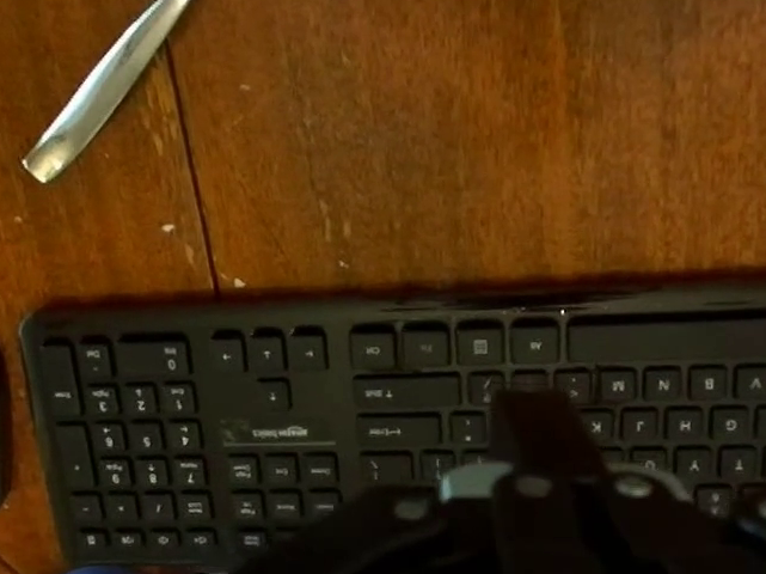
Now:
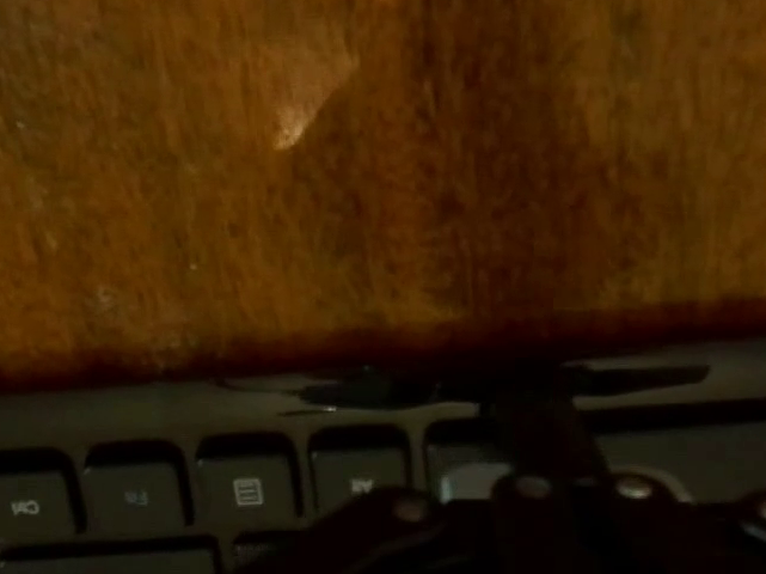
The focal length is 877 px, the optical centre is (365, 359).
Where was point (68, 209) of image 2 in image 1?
[408, 210]
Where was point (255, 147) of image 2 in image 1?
[496, 185]
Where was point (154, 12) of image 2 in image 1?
[461, 126]
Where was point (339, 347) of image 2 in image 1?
[526, 281]
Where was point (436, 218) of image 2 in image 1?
[577, 219]
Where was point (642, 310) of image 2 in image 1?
[675, 267]
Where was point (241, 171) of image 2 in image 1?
[489, 195]
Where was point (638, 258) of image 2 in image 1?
[673, 241]
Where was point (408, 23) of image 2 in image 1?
[571, 133]
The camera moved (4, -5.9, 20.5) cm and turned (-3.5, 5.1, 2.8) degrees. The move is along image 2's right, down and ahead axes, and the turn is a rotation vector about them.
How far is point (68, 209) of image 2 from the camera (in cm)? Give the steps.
In image 1: (408, 210)
Lens distortion: small
With the camera's turn undone = (408, 210) rotated by (3.5, -5.1, -2.8) degrees = (321, 154)
Parallax in x = 321 − 68 = 253 px
Pixels from centre = 321 − 365 = -44 px
Depth = (focal length × move right − pixels from centre × move ahead) / parallax = (877 × 4 − (-44) × 20.5) / 253 = (3508 − (-902)) / 253 = 4410 / 253 = 17.4 cm
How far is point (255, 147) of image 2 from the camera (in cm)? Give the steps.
In image 1: (496, 185)
Lens distortion: small
With the camera's turn undone = (496, 185) rotated by (3.5, -5.1, -2.8) degrees = (408, 126)
Parallax in x = 408 − 255 = 153 px
Pixels from centre = 408 − 365 = 43 px
Depth = (focal length × move right − pixels from centre × move ahead) / parallax = (877 × 4 − 43 × 20.5) / 153 = (3508 − 881.5) / 153 = 2626.5 / 153 = 17.2 cm
